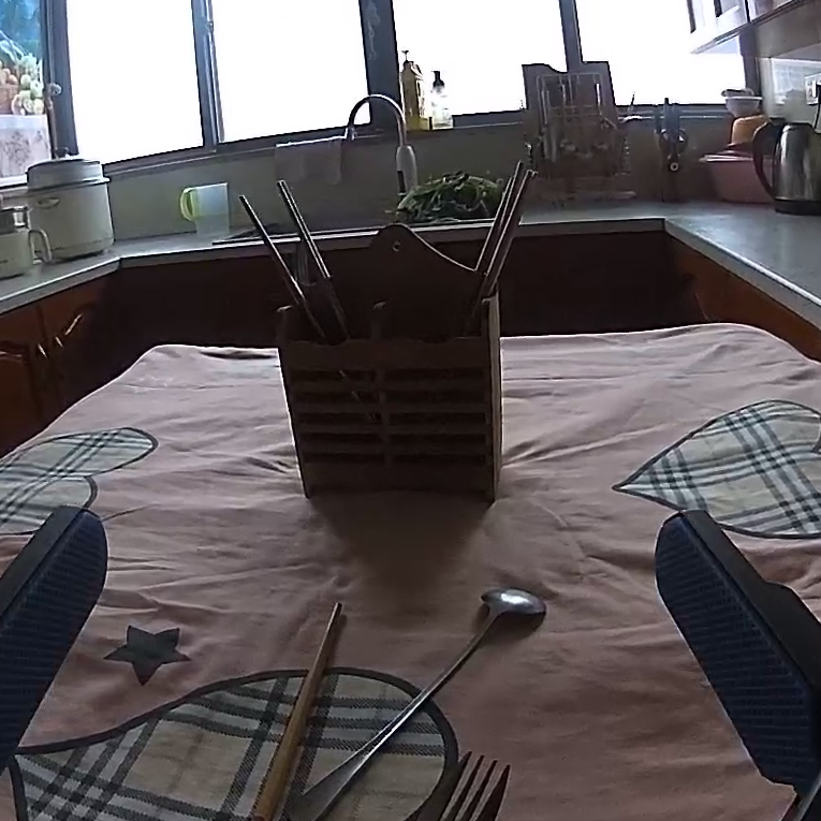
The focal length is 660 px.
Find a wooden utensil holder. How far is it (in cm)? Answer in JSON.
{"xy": [383, 413], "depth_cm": 44.1}
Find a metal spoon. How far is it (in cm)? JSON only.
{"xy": [306, 810], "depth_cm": 20.3}
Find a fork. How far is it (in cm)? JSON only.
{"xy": [455, 820], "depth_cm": 19.3}
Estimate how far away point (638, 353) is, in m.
0.68
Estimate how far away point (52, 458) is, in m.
0.55
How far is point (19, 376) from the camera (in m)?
1.32
